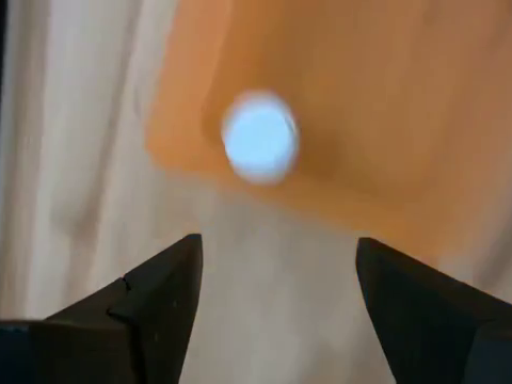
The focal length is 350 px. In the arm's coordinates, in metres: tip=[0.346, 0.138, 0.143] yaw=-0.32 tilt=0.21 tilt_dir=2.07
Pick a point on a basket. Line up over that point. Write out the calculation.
Basket: at (379, 97)
Spot straight below the gripper: (300, 182)
Gap right in the image ~ 0.050 m
Gap up in the image ~ 0.058 m
Image right, in the arm's axes = (cos(yaw), sin(yaw)) = (cos(-0.32), sin(-0.32)) = (0.949, -0.315)
Image up, in the arm's axes = (-sin(yaw), cos(yaw)) = (0.315, 0.949)
Move = gap right * image right + gap up * image up = 0.050 * (0.949, -0.315) + 0.058 * (0.315, 0.949) = (0.066, 0.039) m
Target = tip + move = (0.346, 0.138) + (0.066, 0.039) = (0.412, 0.177) m
Length of the move = sqrt(0.066**2 + 0.039**2) = 0.077 m
Lined up to begin with (within 0.02 m)? 0.077 >= 0.02, so no
